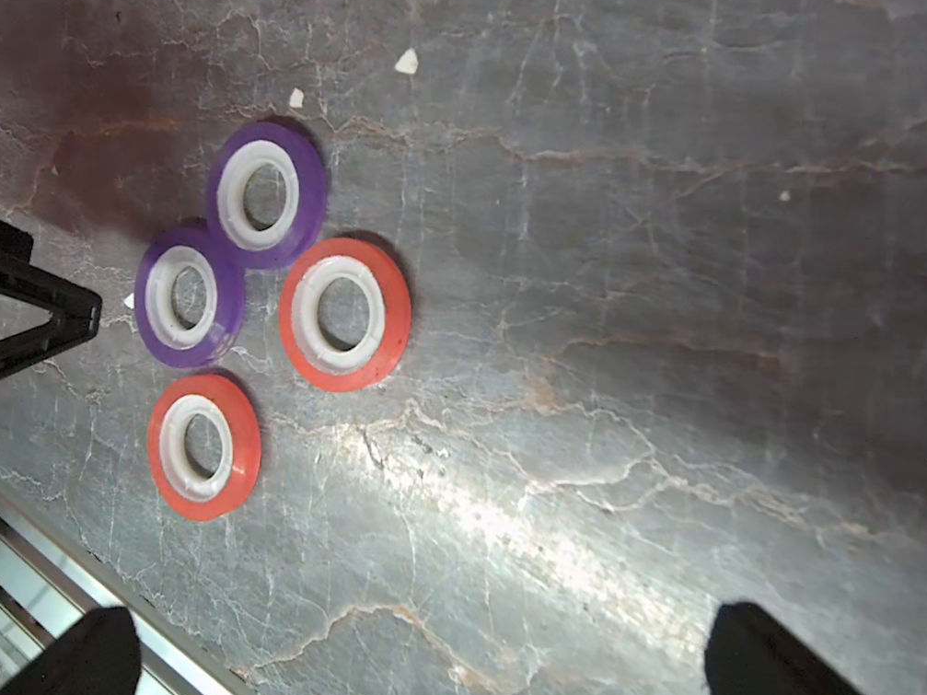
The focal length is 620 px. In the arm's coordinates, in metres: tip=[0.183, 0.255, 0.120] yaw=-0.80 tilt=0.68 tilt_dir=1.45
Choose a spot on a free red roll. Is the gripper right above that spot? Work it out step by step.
Free red roll: pixel (199, 492)
Where the gripper would land: (575, 482)
Offset right in the picture ≈ -0.150 m
Offset up in the picture ≈ -0.019 m
Picture right, in the arm's axes = (cos(yaw), sin(yaw)) = (cos(-0.80), sin(-0.80)) = (0.697, -0.717)
Picture up, in the arm's axes = (-sin(yaw), cos(yaw)) = (0.717, 0.697)
Move = offset right × picture right + offset up × picture up = -0.150 × (0.697, -0.717) + (-0.019) × (0.717, 0.697) = (-0.118, 0.094) m
Target = tip + move = (0.183, 0.255) + (-0.118, 0.094) = (0.065, 0.349) m
Distance to move = √((-0.118)² + 0.094²) = 0.151 m
Lined up (within 0.02 m)? 0.151 ≥ 0.02, so no
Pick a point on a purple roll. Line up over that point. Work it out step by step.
Purple roll: pixel (267, 144)
Where the gripper would land: (575, 482)
Offset right in the picture ≈ -0.114 m
Offset up in the picture ≈ 0.109 m
Picture right, in the arm's axes = (cos(yaw), sin(yaw)) = (cos(-0.80), sin(-0.80)) = (0.697, -0.717)
Picture up, in the arm's axes = (-sin(yaw), cos(yaw)) = (0.717, 0.697)
Move = offset right × picture right + offset up × picture up = -0.114 × (0.697, -0.717) + 0.109 × (0.717, 0.697) = (-0.001, 0.158) m
Target = tip + move = (0.183, 0.255) + (-0.001, 0.158) = (0.182, 0.413) m
Distance to move = √((-0.001)² + 0.158²) = 0.158 m
Lined up already (within 0.02 m)? 0.158 ≥ 0.02, so no
